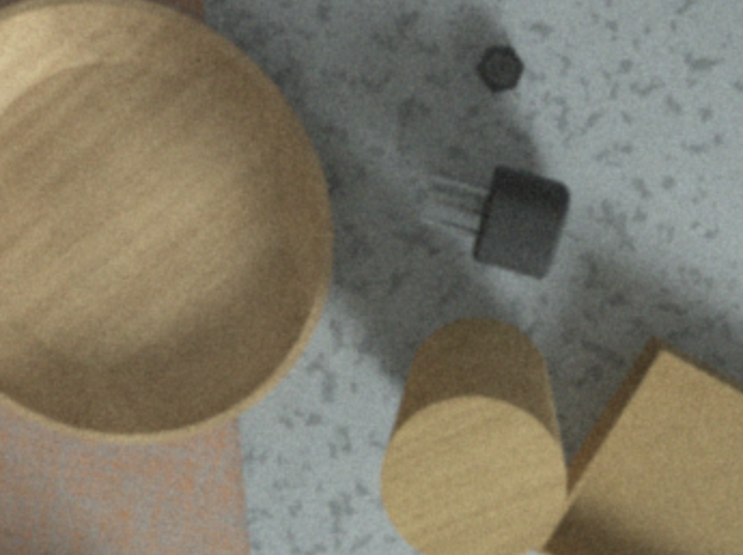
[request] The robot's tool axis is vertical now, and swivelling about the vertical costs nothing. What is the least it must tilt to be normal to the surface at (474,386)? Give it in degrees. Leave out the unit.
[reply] 90
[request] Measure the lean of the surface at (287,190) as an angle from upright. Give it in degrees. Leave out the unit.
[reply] 56
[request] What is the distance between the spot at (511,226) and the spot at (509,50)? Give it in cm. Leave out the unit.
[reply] 6
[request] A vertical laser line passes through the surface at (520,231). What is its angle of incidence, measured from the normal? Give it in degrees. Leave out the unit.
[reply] 0
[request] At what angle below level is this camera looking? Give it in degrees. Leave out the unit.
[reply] 76
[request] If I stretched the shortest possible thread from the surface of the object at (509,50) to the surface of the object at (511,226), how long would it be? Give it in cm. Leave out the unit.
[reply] 2
